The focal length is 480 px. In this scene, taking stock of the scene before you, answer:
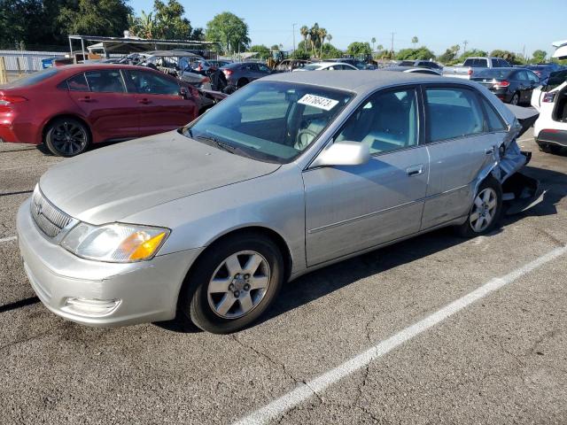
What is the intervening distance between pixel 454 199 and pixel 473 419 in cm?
222

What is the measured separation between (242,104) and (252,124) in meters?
0.35

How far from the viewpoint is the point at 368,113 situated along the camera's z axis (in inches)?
141

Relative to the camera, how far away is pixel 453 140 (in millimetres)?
4145

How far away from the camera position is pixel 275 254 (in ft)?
10.0

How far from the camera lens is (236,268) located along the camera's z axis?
2.92 metres

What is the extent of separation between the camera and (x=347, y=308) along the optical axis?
3.39 m

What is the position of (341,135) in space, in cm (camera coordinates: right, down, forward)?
(41, -55, 338)

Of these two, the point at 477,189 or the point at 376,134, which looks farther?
the point at 477,189

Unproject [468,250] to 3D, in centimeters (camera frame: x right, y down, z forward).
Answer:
(173, 35, 447)

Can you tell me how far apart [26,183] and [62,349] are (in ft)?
13.4

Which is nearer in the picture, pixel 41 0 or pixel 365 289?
pixel 365 289

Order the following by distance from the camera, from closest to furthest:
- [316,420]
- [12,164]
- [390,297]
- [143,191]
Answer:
[316,420] → [143,191] → [390,297] → [12,164]

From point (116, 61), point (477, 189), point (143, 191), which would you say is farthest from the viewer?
point (116, 61)

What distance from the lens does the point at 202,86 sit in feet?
51.3

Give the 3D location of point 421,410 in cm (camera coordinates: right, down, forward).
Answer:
(71, 102, 246)

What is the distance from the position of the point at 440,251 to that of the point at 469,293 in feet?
2.67

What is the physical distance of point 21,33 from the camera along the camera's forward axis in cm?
5247

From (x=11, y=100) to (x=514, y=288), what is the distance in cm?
717

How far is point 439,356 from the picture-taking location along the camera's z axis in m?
2.90

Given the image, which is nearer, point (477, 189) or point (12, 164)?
point (477, 189)

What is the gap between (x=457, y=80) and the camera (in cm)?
445

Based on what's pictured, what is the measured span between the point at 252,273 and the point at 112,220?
903 mm
